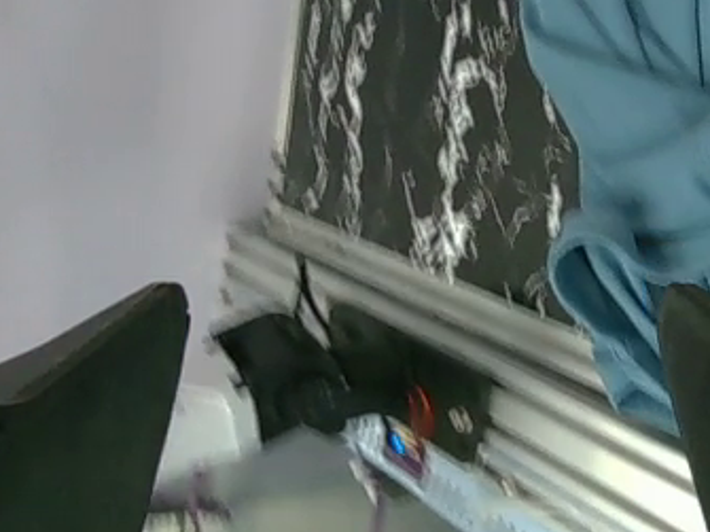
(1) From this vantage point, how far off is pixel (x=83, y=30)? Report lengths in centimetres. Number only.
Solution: 75.2
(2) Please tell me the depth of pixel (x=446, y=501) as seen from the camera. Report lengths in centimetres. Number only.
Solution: 62.4
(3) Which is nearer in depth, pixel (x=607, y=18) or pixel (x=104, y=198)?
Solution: pixel (x=607, y=18)
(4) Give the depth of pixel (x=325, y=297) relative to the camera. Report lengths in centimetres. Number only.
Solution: 75.2
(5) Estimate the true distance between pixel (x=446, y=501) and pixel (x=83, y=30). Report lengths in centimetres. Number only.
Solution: 51.1
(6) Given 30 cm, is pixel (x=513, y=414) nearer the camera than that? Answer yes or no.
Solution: no
